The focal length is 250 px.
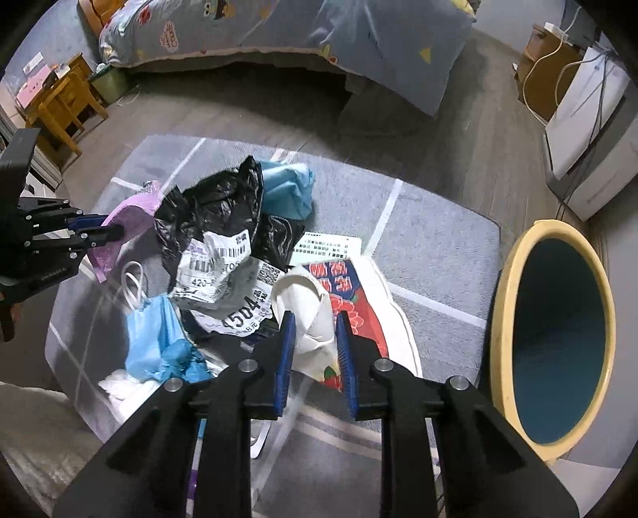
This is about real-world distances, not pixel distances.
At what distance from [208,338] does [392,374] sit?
0.163 m

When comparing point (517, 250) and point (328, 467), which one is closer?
point (328, 467)

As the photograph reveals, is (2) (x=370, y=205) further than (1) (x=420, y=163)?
No

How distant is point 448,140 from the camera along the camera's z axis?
0.567 metres

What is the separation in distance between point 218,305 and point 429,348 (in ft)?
0.533

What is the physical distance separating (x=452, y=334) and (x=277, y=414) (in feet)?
0.546

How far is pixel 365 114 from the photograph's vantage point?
52.0cm

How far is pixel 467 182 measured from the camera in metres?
0.512

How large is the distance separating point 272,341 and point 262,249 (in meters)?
0.091

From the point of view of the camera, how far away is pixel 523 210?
1.575ft

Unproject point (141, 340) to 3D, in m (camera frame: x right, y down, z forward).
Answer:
(-0.150, 0.069, 0.164)

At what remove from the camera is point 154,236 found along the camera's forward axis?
228mm

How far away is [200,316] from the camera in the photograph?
14.8 centimetres

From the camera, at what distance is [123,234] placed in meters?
0.190

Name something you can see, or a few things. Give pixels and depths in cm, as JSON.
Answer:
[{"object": "printed slip", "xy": [327, 247], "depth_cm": 18.9}, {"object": "pink wrapper", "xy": [128, 223], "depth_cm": 18.7}]

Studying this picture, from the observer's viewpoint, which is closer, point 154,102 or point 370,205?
point 370,205

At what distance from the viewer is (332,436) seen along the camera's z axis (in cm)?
15.4

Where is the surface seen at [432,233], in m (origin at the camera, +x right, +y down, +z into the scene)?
(0.108, -0.025, 0.208)
